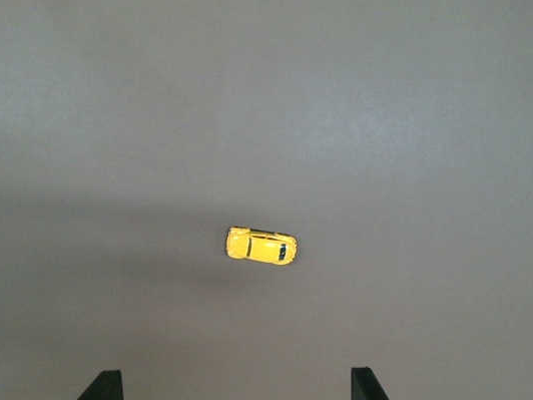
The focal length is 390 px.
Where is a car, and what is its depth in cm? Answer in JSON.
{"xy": [259, 247], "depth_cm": 56.9}
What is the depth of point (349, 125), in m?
0.567
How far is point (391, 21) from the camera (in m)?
0.537
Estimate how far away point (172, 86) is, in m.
0.574
